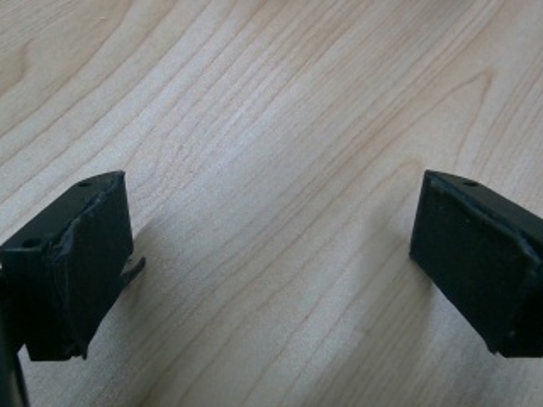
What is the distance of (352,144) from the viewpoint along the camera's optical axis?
0.117m

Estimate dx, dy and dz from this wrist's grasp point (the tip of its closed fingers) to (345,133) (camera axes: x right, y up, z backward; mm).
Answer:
(21, 24, -7)

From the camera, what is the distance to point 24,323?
0.058 meters

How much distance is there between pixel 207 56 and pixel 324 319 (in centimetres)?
9.6

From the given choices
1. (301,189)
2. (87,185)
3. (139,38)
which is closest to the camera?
(87,185)

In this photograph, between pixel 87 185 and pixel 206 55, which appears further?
pixel 206 55

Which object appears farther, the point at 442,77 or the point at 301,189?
the point at 442,77

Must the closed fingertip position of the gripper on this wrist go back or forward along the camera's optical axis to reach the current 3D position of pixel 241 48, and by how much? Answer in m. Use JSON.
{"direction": "forward", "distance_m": 0.020}

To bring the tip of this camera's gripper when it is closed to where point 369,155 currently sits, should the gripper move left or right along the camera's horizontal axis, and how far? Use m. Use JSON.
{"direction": "right", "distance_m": 0.027}

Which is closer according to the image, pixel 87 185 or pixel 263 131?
pixel 87 185

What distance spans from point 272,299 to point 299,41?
93 mm

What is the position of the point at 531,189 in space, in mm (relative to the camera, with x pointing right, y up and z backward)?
(78, 4, -115)

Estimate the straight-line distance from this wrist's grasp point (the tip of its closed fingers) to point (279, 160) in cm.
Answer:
1.5

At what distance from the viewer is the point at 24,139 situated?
0.110 metres

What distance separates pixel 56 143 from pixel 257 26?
8.2 centimetres

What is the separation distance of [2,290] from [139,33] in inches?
4.25

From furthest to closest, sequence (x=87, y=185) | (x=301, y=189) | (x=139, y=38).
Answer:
(x=139, y=38), (x=301, y=189), (x=87, y=185)

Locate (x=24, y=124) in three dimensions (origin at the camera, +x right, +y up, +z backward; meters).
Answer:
(-0.079, 0.025, -0.113)

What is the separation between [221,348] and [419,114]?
96 mm

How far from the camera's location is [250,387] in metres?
0.087

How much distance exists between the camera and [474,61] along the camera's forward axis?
5.36 inches

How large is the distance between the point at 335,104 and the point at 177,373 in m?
0.093

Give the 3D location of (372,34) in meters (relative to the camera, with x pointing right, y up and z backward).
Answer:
(0.037, 0.063, -0.139)

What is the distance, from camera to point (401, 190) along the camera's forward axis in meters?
0.112

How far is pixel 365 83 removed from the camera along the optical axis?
0.421ft

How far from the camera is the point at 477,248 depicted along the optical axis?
0.227 ft

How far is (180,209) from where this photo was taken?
10.4 centimetres
